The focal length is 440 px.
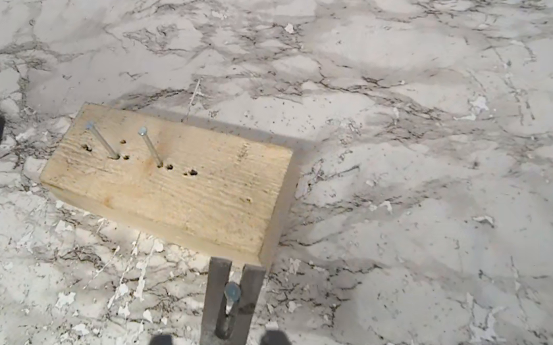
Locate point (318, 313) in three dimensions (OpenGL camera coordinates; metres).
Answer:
(0.025, -0.085, -0.317)

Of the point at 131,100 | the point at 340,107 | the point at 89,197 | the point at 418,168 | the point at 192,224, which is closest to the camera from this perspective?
the point at 192,224

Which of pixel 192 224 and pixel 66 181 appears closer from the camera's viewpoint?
pixel 192 224

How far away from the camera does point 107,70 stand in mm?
449

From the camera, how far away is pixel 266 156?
33.1cm

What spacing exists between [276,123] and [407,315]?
16.6cm

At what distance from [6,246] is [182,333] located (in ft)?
0.60

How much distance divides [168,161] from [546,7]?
1.126 feet

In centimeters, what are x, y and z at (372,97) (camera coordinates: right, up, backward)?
(7.8, 6.1, -38.9)

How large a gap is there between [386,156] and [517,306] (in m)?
0.12

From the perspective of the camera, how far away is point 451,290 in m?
0.32

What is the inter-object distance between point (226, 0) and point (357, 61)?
166 millimetres

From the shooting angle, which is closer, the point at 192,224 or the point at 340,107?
the point at 192,224

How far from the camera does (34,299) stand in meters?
0.34

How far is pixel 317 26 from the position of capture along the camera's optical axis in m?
0.43

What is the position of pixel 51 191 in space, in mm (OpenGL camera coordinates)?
(-210, -17, -389)

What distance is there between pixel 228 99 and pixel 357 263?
17.6 centimetres

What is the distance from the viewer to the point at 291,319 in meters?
0.32

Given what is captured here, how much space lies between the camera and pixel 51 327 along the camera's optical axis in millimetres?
333

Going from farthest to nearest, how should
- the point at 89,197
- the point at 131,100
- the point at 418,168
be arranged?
1. the point at 131,100
2. the point at 418,168
3. the point at 89,197

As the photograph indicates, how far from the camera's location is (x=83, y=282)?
0.35 metres

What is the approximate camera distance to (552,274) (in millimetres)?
314

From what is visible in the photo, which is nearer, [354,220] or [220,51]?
[354,220]
